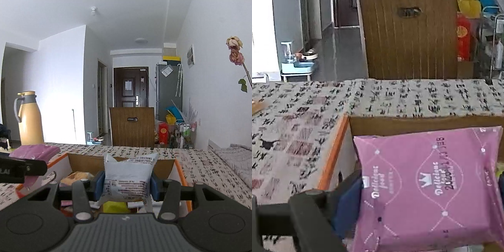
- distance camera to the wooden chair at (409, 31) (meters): 1.2
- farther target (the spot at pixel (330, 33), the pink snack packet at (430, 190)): spot at pixel (330, 33)
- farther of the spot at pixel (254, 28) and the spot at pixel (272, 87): spot at pixel (254, 28)
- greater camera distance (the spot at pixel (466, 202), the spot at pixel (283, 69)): spot at pixel (283, 69)
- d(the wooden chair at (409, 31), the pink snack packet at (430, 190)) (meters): 1.1
